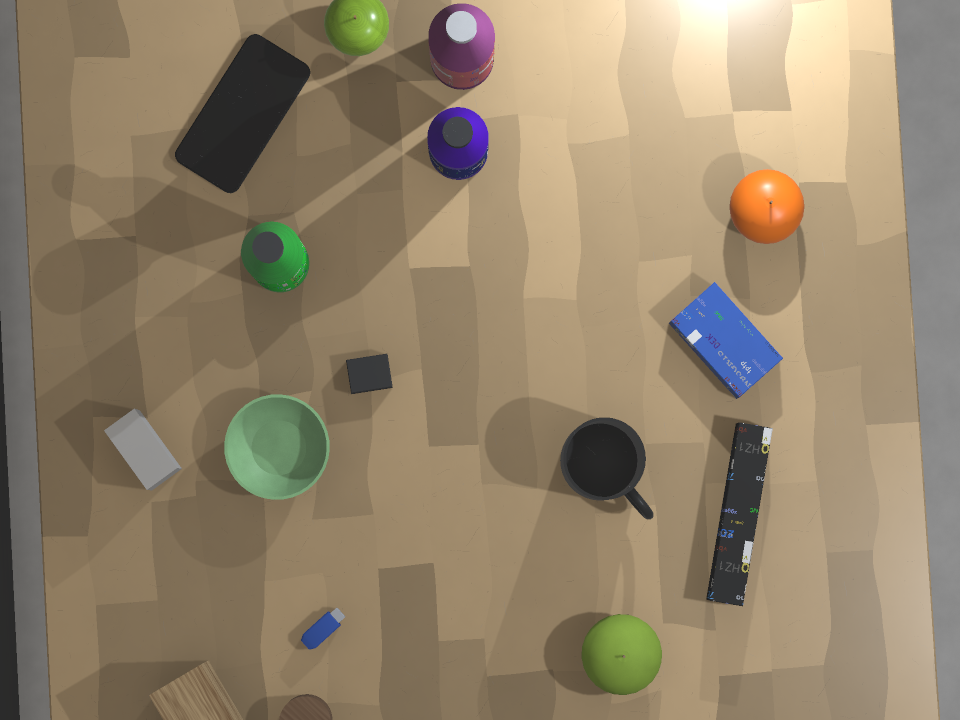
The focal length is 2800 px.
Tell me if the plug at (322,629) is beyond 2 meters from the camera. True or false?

true

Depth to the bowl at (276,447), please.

about 2.89 meters

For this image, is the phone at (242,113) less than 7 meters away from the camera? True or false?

true

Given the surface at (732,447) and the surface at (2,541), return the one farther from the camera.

the surface at (2,541)

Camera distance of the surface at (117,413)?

about 2.89 meters

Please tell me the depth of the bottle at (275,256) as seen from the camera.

about 2.73 meters

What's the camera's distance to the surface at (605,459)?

about 2.89 meters

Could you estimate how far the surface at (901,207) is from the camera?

about 2.91 meters

